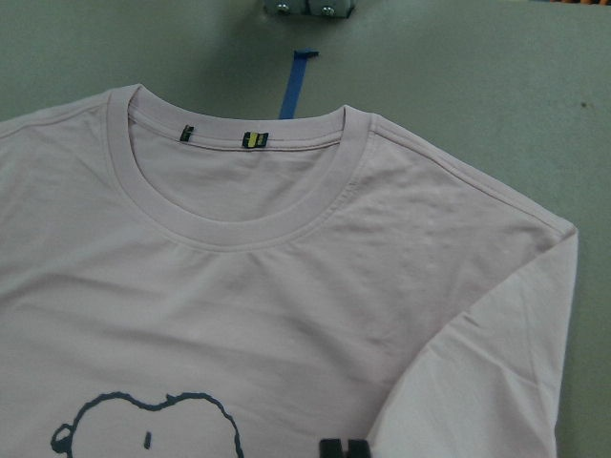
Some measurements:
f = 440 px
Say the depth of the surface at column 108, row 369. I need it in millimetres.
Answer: 266mm
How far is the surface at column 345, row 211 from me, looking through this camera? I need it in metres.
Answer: 0.277m
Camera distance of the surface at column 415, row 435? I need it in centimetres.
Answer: 20.9cm
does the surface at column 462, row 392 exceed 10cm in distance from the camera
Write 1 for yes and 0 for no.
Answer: 1
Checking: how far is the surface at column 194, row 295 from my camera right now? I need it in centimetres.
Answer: 27.4cm
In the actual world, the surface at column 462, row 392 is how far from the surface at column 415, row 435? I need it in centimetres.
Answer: 3.9cm
